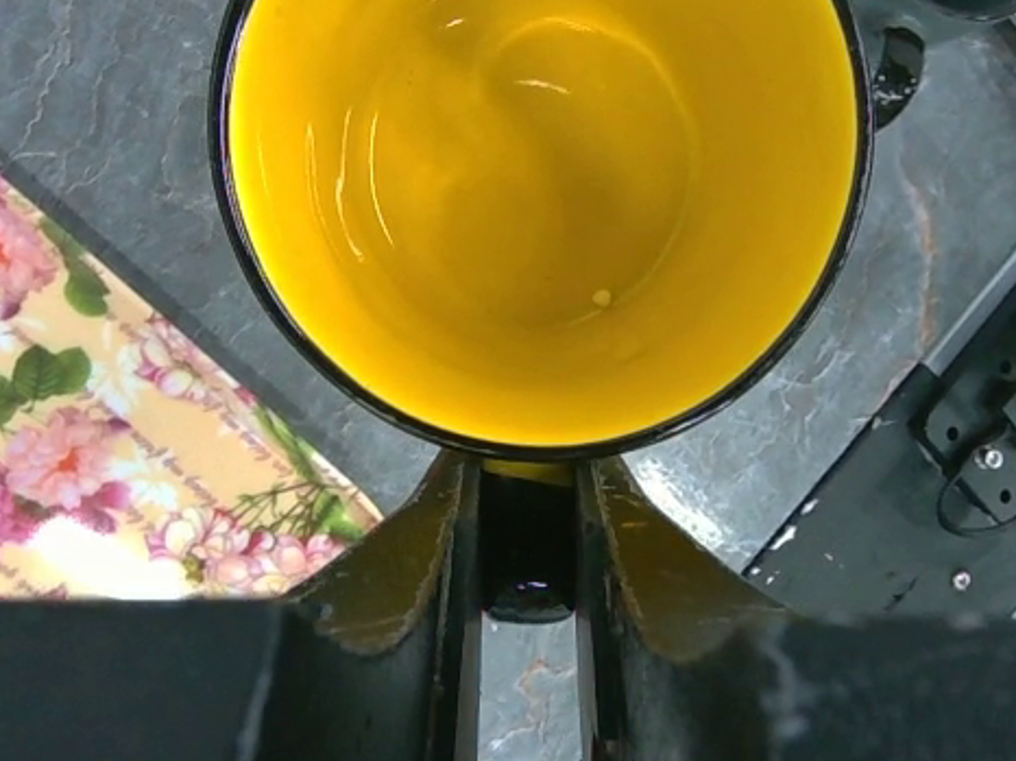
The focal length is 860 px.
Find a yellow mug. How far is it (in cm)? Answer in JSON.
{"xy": [543, 103], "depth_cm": 15.6}
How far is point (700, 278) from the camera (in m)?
0.14
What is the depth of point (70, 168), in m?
0.28
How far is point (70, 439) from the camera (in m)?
0.27
